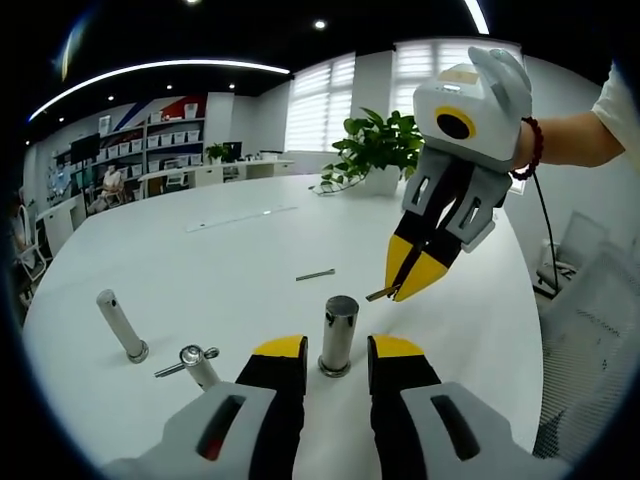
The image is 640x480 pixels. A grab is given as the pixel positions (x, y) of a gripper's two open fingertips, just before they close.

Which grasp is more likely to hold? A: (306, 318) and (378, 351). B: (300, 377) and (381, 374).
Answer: A

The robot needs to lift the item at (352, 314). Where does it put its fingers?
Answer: [[306, 334], [368, 342]]

